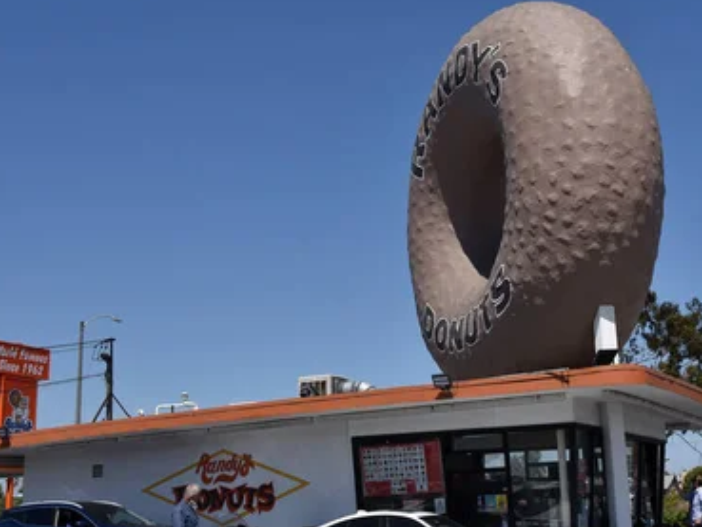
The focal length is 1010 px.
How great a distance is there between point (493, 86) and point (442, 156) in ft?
9.27

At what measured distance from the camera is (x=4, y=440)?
2332cm

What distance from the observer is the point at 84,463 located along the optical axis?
23583mm

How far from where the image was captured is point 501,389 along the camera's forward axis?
1664 centimetres

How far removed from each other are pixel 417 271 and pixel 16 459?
44.1 ft

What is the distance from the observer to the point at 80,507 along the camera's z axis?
61.7ft

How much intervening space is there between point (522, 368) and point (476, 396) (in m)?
1.32

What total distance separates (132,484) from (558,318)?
35.6ft

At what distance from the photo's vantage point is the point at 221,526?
21098 mm

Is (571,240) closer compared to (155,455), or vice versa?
(571,240)

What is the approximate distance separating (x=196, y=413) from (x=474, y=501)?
606cm

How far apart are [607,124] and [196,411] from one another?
9.83 metres

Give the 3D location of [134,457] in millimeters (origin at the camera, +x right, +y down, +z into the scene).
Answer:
(-4904, 4390, 22716)

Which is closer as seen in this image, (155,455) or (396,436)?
(396,436)

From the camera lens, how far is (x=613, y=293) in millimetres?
17085

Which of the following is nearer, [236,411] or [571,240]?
[571,240]

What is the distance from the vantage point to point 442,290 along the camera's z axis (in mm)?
20813

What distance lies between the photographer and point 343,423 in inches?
780

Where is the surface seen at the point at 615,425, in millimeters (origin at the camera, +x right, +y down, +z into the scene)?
(4736, 2896, 18010)

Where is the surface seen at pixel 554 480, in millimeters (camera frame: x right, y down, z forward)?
(3504, 3732, 17293)

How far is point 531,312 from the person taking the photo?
17374mm
